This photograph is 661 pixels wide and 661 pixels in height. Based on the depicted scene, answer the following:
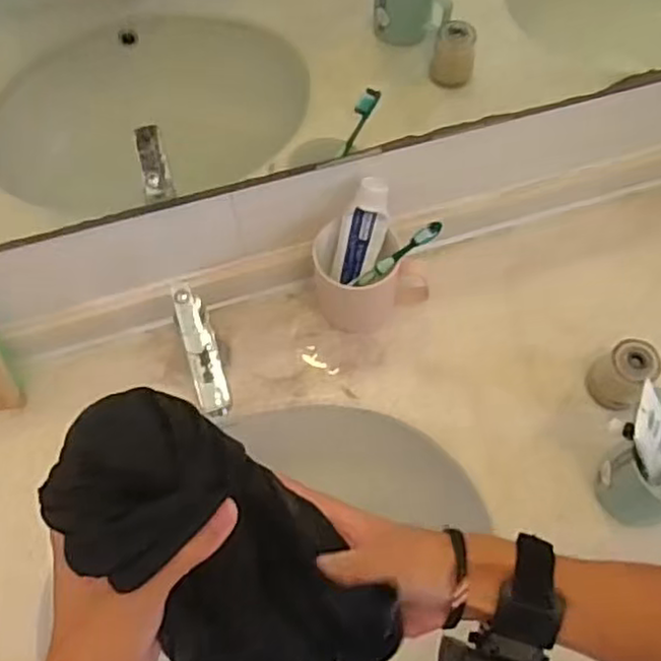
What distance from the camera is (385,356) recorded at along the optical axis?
2.394 ft

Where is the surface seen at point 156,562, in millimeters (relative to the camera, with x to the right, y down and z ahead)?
(-79, 105, 324)

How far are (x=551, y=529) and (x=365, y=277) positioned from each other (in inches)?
11.76

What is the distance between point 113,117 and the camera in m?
0.93

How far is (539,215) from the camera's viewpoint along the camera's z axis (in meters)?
0.83

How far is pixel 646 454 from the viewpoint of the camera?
570 millimetres

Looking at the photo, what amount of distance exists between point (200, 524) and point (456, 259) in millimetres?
533

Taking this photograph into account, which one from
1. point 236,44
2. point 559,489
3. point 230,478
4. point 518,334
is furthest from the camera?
point 236,44

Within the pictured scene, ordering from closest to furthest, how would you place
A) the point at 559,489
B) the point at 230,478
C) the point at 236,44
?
the point at 230,478 < the point at 559,489 < the point at 236,44

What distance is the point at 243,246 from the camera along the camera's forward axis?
2.298 ft

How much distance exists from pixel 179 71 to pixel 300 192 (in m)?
0.42

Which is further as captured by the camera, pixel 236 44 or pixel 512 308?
pixel 236 44

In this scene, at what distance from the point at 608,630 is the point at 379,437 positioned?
0.35 meters

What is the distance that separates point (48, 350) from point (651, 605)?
580 millimetres

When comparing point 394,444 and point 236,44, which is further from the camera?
point 236,44

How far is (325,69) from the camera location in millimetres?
922

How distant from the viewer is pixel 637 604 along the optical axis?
377 millimetres

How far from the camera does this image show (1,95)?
0.91 m

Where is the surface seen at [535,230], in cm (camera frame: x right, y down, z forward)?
(24.3, -11.8, 82.6)

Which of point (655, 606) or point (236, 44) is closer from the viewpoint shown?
point (655, 606)

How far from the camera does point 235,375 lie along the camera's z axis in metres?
0.73

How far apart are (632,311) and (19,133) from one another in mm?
783

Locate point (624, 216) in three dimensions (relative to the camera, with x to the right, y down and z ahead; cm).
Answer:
(35.0, -13.5, 82.6)
